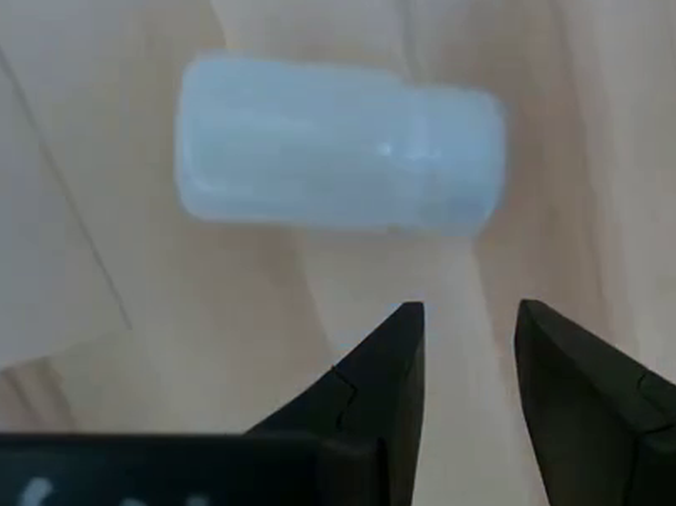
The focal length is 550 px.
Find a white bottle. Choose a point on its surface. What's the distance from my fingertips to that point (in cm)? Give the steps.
Where the fingertips would meet: at (471, 325), depth ≈ 10.9 cm
White bottle: at (322, 146), depth ≈ 11.5 cm
Forward = object depth − fingertip depth = 11.5 − 10.9 = 0.6 cm
Right of the fingertips ≈ -3.1 cm
Down from the fingertips ≈ -3.7 cm
Straight-line distance = √(forward² + right² + down²) = √(0.6² + (-3.1)² + (-3.7)²) = 4.9 cm
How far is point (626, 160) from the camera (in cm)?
14.7
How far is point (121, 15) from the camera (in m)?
0.115
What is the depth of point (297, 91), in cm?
11.8
